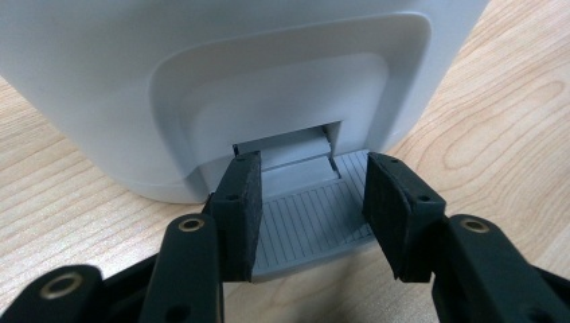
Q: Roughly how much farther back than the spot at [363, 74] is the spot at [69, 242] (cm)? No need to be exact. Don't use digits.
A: five centimetres
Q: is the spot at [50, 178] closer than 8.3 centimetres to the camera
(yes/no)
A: no
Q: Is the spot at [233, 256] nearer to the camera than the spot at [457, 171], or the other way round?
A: the spot at [233, 256]
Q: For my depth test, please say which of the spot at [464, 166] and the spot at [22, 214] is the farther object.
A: the spot at [464, 166]
